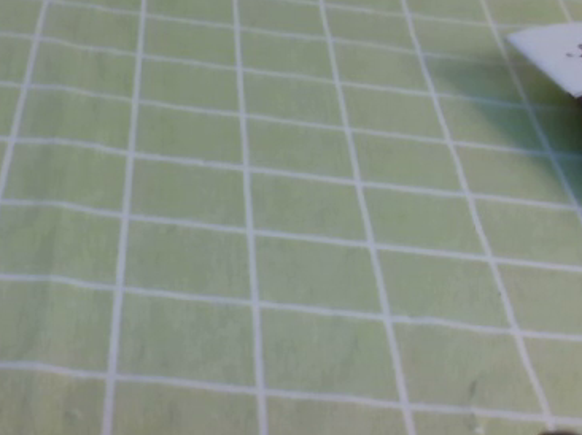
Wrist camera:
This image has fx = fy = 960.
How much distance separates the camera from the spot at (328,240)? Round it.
16 inches
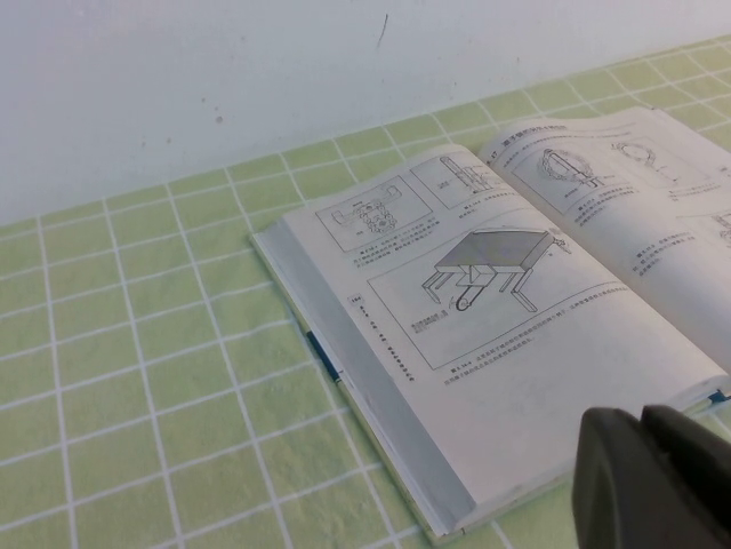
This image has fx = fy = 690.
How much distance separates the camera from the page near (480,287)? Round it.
17 inches
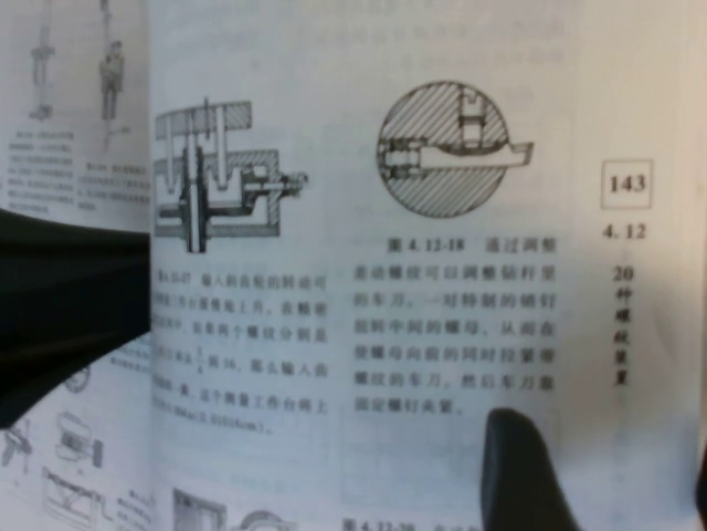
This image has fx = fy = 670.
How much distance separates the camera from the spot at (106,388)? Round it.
8 inches
